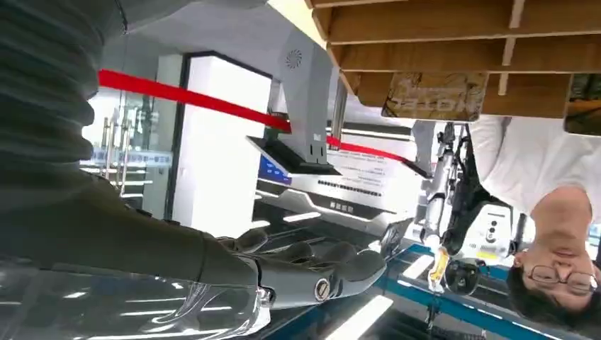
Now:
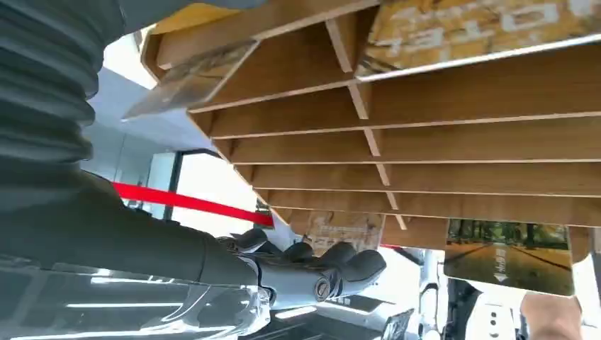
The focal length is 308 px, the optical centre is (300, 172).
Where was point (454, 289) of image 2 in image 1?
[460, 199]
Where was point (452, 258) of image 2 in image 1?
[578, 114]
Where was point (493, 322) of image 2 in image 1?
[492, 229]
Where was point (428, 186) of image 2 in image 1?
[571, 25]
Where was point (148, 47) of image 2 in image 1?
out of view
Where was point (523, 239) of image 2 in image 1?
out of view
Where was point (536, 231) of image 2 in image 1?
out of view
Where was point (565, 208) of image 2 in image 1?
out of view
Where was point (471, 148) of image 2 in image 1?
out of view
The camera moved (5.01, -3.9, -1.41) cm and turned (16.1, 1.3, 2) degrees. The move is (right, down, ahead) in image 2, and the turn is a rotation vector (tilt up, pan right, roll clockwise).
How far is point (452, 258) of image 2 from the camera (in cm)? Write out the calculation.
In image 1: (578, 114)
Lens distortion: small
Corrected for the turn = (578, 114) rotated by (-16.1, -1.3, -2) degrees = (560, 192)
Disparity in x = 560 − 452 = 108 px
Pixels from centre = 560 − 300 = 260 px
Depth = (focal length × move right − pixels from centre × move ahead) / disparity = (308 × 5.01 − 260 × (-1.41)) / 108 = (1543.08 − (-366.6)) / 108 = 1909.68 / 108 = 17.7 cm
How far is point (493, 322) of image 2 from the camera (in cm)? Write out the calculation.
In image 1: (492, 229)
Lens distortion: small
Corrected for the turn = (492, 229) rotated by (-16.1, -1.3, -2) degrees = (504, 317)
Disparity in x = 504 − 493 = 11 px
Pixels from centre = 504 − 300 = 204 px
Depth = (focal length × move right − pixels from centre × move ahead) / disparity = (308 × 5.01 − 204 × (-1.41)) / 11 = (1543.08 − (-287.64)) / 11 = 1830.72 / 11 = 166.4 cm
